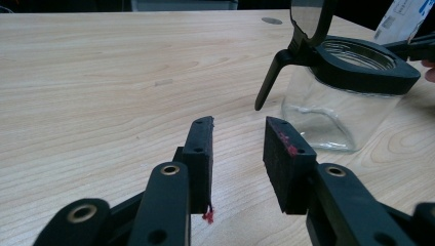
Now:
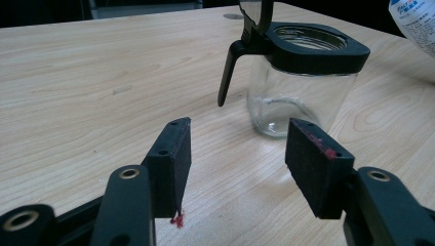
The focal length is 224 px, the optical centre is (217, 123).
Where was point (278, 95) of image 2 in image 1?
[317, 107]
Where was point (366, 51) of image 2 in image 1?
[416, 75]
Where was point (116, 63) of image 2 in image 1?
[158, 56]
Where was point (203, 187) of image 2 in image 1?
[235, 185]
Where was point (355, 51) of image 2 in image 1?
[404, 73]
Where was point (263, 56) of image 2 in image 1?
[307, 68]
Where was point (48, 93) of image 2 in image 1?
[98, 78]
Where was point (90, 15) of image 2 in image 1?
[130, 6]
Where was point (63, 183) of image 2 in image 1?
[109, 163]
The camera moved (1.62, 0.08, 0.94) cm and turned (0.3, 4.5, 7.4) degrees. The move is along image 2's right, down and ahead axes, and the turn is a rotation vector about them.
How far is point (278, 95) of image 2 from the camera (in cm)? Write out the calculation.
In image 1: (317, 107)
Lens distortion: small
Corrected for the turn = (317, 107) rotated by (-0.3, -4.5, -7.4) degrees = (294, 97)
Parallax in x = 294 - 278 = 16 px
Pixels from centre = 294 - 217 = 77 px
Depth = (focal length * move right - pixels from centre * move ahead) / parallax = (224 * 1.62 - 77 * 0.94) / 16 = (362.88 - 72.38) / 16 = 290.5 / 16 = 18.2 cm
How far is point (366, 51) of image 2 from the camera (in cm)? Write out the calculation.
In image 1: (416, 75)
Lens distortion: small
Corrected for the turn = (416, 75) rotated by (-0.3, -4.5, -7.4) degrees = (379, 57)
Parallax in x = 379 - 366 = 13 px
Pixels from centre = 379 - 217 = 162 px
Depth = (focal length * move right - pixels from centre * move ahead) / parallax = (224 * 1.62 - 162 * 0.94) / 13 = (362.88 - 152.28) / 13 = 210.6 / 13 = 16.2 cm
